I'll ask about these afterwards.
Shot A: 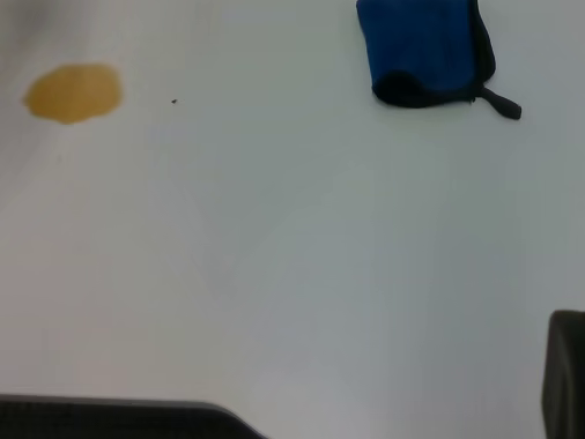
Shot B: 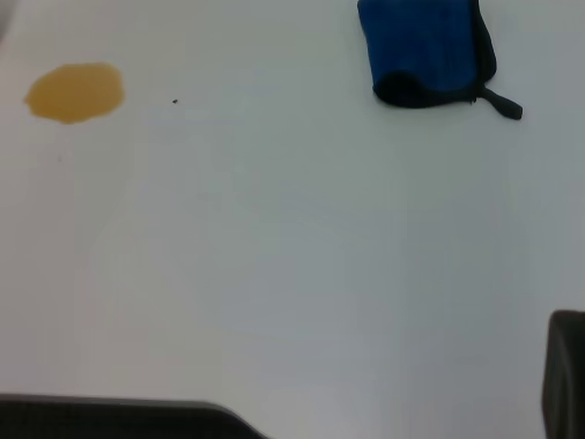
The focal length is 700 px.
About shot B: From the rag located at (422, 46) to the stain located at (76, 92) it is 11.6 in.
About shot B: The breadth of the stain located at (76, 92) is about 3.1 in.
